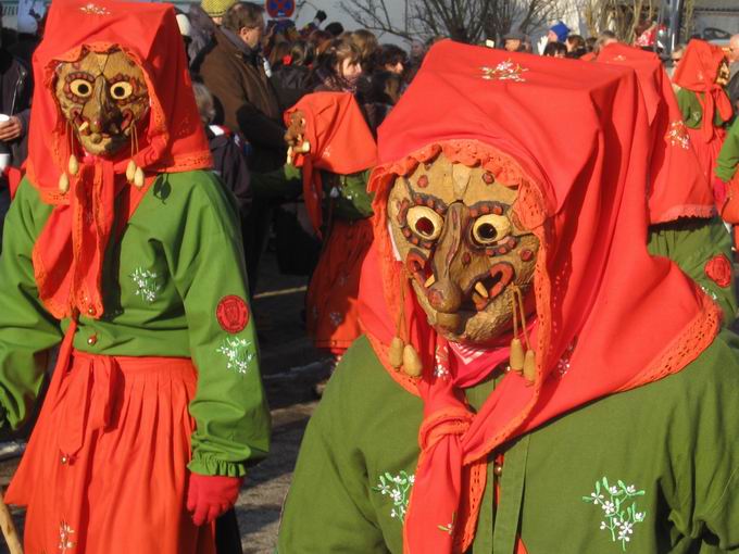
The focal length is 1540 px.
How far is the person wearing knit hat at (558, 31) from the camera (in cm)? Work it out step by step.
Endpoints: (559, 20), (559, 42)
Actual span: about 28.7 cm
Span in pixels = 42 - 20 = 22 px
Distance = focal length * actual span / span in pixels = 1540 * 28.7 / 22 = 2009.0 cm
